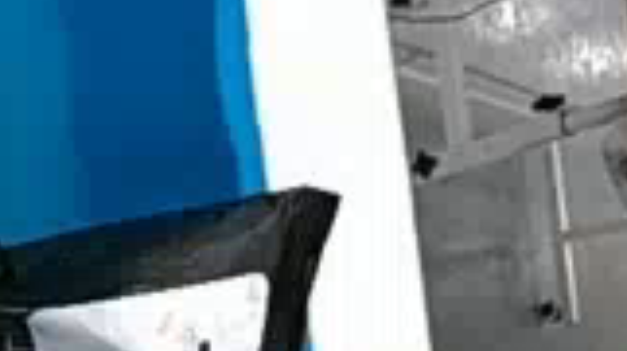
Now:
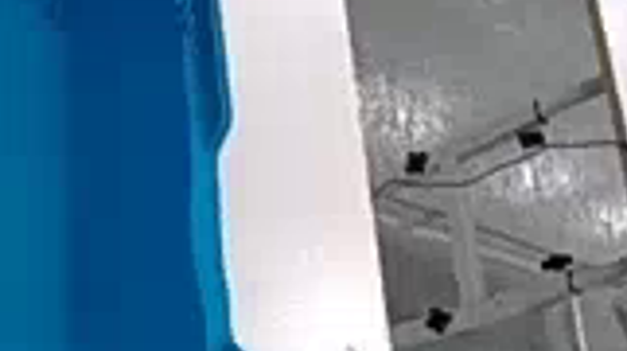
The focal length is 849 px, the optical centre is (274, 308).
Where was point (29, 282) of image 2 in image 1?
[27, 129]
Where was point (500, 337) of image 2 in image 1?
[482, 181]
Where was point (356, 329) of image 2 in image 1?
[374, 176]
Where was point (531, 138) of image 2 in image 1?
out of view
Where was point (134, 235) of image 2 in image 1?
[147, 71]
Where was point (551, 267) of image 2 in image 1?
[542, 107]
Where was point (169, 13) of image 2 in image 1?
out of view
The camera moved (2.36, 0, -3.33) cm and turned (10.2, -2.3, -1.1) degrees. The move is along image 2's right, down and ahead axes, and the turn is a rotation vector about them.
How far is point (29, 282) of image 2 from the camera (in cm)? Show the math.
Same point in image 1: (27, 129)
Lens distortion: small
Without the rotation = (27, 129) rotated by (-10.2, 2.3, 1.1) degrees = (70, 280)
Parallax in x = 70 − 29 = 41 px
Pixels from centre = 70 − 274 = -204 px
Depth = (focal length × move right − pixels from centre × move ahead) ÷ parallax = (849 × 2.36 − (-204) × (-3.33)) ÷ 41 = (2003.64 − 679.32) ÷ 41 = 1324.32 ÷ 41 = 32.3 cm
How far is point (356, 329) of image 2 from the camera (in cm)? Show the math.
Same point in image 1: (374, 176)
Lens distortion: small
Without the rotation = (374, 176) rotated by (-10.2, 2.3, 1.1) degrees = (409, 330)
Parallax in x = 409 − 356 = 53 px
Pixels from centre = 409 − 274 = 135 px
Depth = (focal length × move right − pixels from centre × move ahead) ÷ parallax = (849 × 2.36 − 135 × (-3.33)) ÷ 53 = (2003.64 − (-449.55)) ÷ 53 = 2453.19 ÷ 53 = 46.3 cm
